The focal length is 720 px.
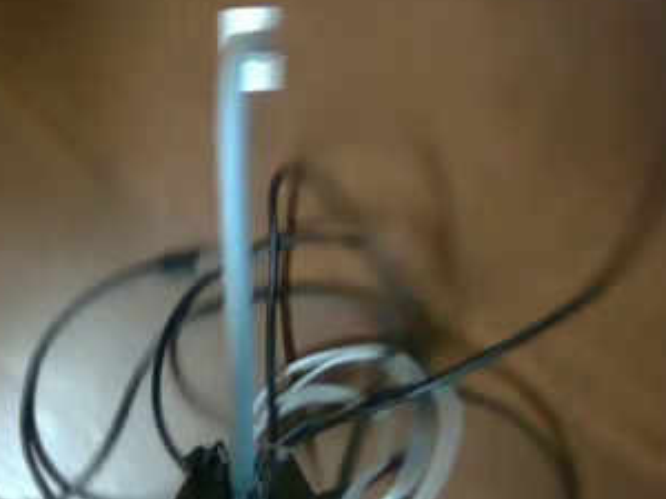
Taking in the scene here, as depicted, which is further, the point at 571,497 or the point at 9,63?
the point at 571,497

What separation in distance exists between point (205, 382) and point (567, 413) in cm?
18.0

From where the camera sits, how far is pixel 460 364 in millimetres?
370

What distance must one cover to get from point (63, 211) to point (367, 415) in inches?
7.27

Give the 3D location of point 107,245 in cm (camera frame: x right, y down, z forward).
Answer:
(-11.5, -0.2, 35.3)

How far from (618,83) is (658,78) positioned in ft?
0.063

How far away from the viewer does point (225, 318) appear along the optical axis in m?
0.357

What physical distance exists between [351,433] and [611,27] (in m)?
0.237

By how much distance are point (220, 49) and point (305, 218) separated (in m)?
0.094

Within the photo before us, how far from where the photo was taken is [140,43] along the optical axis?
0.353 metres

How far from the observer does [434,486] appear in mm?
370

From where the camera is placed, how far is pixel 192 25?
35.6 centimetres

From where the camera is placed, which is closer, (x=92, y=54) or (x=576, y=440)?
(x=92, y=54)

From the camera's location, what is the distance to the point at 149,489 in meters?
0.357

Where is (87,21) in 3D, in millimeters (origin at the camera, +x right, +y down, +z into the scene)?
(-124, -116, 351)

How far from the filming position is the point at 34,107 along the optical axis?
349 mm

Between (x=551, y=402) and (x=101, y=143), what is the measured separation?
25.9cm

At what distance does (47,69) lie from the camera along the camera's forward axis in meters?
0.349

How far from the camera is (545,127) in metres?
0.372

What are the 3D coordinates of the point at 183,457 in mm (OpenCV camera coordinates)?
(-77, 106, 358)

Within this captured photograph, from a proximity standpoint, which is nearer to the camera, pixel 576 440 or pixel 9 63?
pixel 9 63
